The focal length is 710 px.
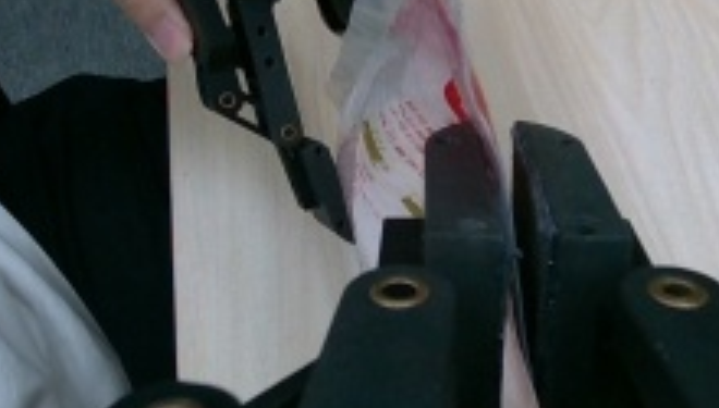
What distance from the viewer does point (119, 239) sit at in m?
0.439

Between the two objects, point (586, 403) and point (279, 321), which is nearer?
point (586, 403)

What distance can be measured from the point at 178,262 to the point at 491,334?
291mm

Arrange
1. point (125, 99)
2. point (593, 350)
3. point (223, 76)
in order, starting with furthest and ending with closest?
point (125, 99), point (223, 76), point (593, 350)

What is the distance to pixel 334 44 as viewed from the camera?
0.385 meters

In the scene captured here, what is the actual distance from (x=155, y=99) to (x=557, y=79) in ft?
0.884

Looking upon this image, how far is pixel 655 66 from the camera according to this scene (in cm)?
35.2

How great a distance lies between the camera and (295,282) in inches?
13.42

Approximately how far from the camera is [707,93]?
1.124ft

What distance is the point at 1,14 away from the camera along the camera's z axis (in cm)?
121.6

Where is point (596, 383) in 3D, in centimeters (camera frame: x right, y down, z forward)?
(2.6, 2.0, 7.9)

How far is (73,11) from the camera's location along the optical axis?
1.196 m

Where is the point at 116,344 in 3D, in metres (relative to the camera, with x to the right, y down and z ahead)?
(-0.134, 0.077, 0.421)

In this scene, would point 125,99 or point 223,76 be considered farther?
point 125,99

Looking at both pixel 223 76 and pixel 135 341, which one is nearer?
pixel 223 76

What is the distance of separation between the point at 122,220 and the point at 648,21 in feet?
1.065

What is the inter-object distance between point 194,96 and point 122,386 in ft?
0.522

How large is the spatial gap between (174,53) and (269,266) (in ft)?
0.451

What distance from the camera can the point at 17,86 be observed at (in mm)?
1160

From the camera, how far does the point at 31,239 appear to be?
0.429 m

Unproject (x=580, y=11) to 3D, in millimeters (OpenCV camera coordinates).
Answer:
(120, -105, 371)

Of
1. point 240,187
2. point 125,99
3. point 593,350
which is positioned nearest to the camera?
point 593,350
